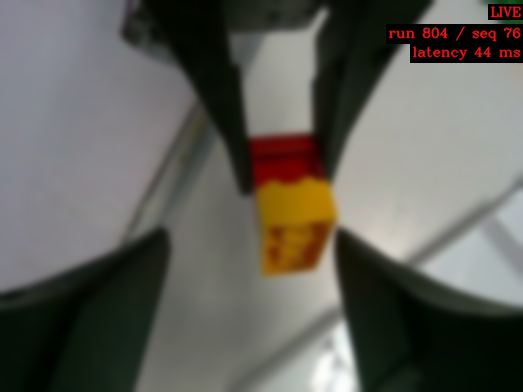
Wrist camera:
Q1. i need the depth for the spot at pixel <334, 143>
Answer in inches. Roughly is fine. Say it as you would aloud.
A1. Six inches

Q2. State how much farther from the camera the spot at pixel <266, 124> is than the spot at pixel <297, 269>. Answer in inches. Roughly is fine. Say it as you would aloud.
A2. Seven inches

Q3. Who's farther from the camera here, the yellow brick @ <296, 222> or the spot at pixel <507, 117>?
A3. The spot at pixel <507, 117>

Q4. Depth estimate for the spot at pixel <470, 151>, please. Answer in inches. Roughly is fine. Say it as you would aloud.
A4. Thirteen inches

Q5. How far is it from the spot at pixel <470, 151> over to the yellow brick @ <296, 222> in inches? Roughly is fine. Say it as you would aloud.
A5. Eleven inches

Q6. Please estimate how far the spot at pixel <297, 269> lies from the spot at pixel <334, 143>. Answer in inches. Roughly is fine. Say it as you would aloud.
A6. Three inches

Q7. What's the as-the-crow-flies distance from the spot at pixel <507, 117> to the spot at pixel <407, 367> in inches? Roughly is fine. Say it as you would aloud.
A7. Fifteen inches

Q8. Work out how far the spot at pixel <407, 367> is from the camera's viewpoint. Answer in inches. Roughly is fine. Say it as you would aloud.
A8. Three inches

